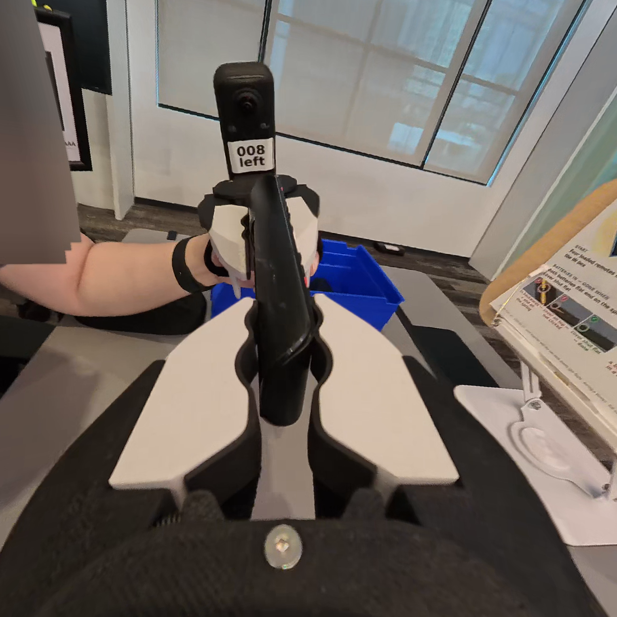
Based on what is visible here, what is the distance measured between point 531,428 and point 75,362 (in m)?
0.626

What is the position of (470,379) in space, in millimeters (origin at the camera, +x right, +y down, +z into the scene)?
(270, 124, 567)

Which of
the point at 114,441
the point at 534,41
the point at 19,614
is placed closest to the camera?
the point at 19,614

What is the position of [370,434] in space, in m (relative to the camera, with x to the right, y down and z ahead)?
(0.014, 0.028, 0.073)

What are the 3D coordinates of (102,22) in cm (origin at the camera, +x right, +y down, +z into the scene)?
(-67.5, -92.2, 105.1)

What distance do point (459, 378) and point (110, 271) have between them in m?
0.549

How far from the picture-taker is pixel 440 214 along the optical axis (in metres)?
3.297

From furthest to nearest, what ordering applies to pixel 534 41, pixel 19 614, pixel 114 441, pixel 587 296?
pixel 534 41 → pixel 587 296 → pixel 114 441 → pixel 19 614

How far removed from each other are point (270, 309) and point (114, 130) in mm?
2664

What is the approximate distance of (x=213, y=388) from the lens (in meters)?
0.083

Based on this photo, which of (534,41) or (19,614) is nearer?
(19,614)

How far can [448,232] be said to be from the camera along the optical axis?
3427 mm

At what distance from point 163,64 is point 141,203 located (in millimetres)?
1024

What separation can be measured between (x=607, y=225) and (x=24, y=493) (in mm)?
663

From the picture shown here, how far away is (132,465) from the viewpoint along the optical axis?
6.3 centimetres

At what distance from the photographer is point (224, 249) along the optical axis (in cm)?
20.9

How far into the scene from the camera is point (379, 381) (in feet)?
0.288

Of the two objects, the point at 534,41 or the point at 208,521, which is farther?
the point at 534,41

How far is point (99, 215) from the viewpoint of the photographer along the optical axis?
7.848 ft

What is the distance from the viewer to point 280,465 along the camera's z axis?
346 millimetres

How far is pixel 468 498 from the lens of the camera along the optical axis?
0.200 feet

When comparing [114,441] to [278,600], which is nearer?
[278,600]

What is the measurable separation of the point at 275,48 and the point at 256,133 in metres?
2.770
